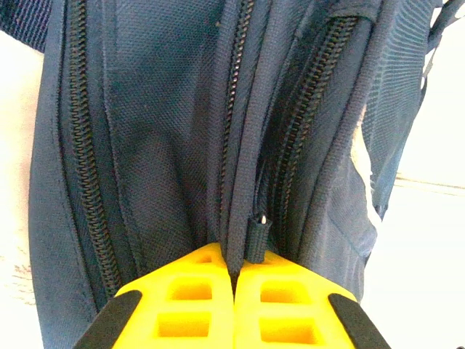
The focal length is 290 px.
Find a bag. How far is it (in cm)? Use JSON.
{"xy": [235, 123], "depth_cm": 7.2}
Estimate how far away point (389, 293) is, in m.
0.63
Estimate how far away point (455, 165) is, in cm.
61.2
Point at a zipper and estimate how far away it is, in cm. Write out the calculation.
Pixel: (296, 129)
Opposite edges: (273, 220), (336, 18)
Size in pixels = √((336 − 273)² + (220 − 18)²) = 212 px
Physical size ≈ 5.9 cm
Distance = focal length × physical size ÷ size in pixels = 290 × 5.9 ÷ 212 = 8.1 cm
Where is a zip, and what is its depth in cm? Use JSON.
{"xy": [236, 63], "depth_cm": 7.1}
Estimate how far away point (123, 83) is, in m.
0.09
